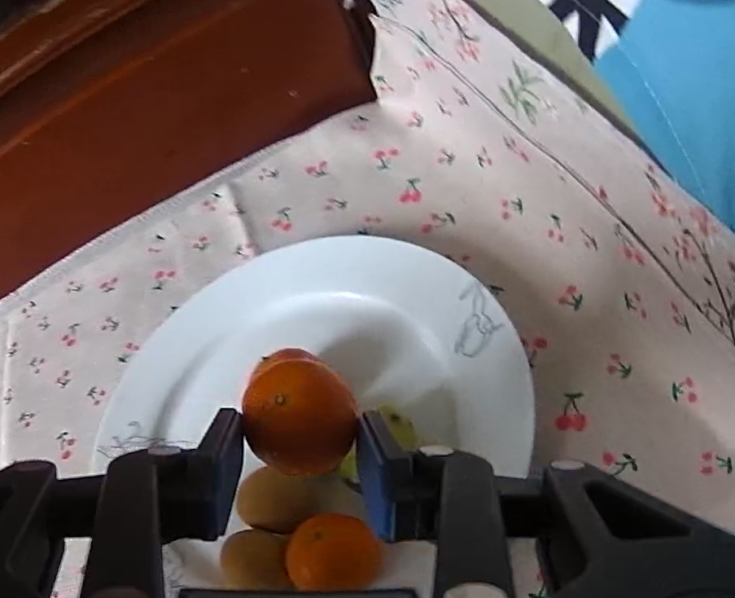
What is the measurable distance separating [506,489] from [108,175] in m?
0.343

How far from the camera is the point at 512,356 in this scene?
23.4cm

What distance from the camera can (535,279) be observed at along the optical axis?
0.887 ft

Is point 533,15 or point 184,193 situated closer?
point 533,15

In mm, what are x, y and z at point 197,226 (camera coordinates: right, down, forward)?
(-107, -46, 370)

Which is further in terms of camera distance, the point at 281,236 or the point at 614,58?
the point at 281,236

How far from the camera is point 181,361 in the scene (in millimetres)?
297

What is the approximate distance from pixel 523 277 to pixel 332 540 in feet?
0.481

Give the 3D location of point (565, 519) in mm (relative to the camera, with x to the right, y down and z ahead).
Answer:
(28, 30, 76)

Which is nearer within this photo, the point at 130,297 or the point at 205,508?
the point at 205,508

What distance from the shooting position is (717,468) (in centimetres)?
19.0

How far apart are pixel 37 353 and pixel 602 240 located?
33.5 cm

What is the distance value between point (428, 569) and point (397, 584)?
0.012m

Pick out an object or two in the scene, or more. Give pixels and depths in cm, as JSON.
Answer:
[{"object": "orange", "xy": [299, 422], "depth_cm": 14.0}]

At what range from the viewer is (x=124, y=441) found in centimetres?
27.3

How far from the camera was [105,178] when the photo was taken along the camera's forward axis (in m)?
0.358

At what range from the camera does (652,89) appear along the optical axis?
150mm

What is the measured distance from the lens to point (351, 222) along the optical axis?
0.332 m
